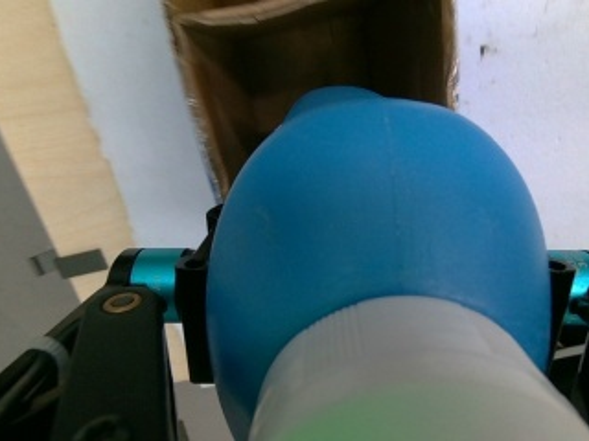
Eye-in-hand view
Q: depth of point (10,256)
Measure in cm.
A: Around 112.3 cm.
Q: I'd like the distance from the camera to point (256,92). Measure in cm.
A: Estimated at 30.2 cm.
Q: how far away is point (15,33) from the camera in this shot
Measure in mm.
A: 307 mm, roughly.
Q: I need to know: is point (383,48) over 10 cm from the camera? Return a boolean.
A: true
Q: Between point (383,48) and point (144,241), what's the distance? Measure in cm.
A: I get 25.1 cm.
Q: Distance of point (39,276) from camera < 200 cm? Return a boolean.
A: true
